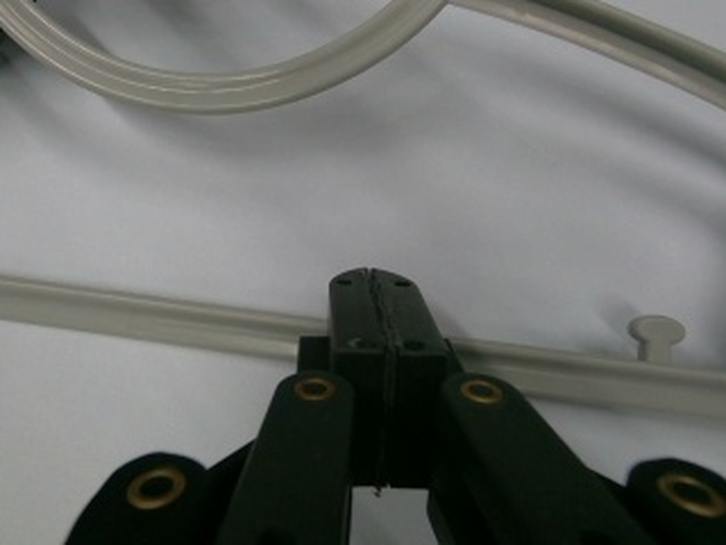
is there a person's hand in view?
no, no hand is visible
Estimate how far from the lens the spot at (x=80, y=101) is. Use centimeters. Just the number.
14.4
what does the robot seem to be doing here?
it looks like the gripper is closed over or near a pale plastic bar, maybe to grab or move it.
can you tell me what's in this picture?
a black gripper with its jaws together is in front of a straight pale grey bar with a small knob on it, with a curved piece of similar material above, all against a plain whitish surface.
